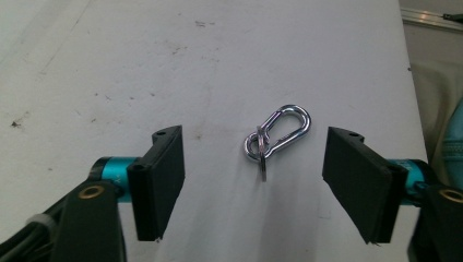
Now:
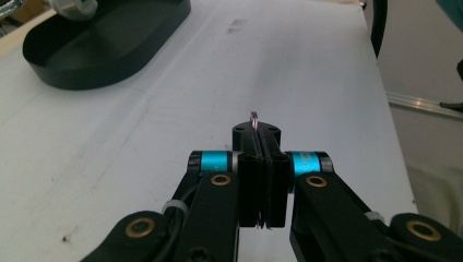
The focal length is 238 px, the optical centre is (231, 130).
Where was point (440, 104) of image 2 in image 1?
[443, 16]
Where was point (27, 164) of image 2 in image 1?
out of view
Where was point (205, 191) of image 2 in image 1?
on the gripper
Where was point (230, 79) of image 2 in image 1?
out of view
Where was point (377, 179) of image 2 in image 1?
[370, 47]
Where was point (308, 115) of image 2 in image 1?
out of view
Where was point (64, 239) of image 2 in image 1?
[14, 124]
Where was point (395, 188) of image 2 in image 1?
[390, 55]
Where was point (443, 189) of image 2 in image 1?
[437, 82]
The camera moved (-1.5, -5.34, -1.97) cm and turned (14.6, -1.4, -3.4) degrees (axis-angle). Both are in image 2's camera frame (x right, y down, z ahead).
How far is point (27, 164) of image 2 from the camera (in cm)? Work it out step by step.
In image 1: out of view, so can't triangulate
Estimated depth ~ 21.4 cm
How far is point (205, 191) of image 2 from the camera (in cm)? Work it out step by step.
In image 1: it moves with the camera, so can't triangulate
Estimated depth ~ 6.4 cm
